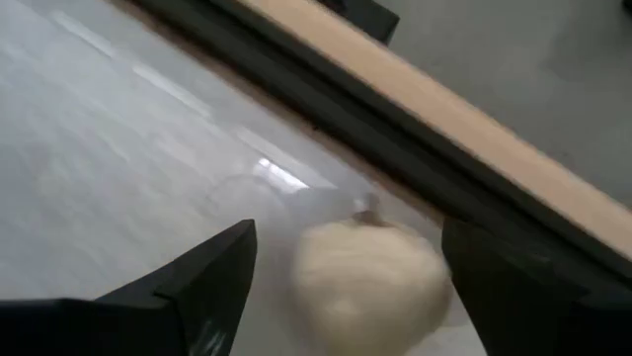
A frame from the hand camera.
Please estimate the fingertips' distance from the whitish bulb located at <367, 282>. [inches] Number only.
0.7

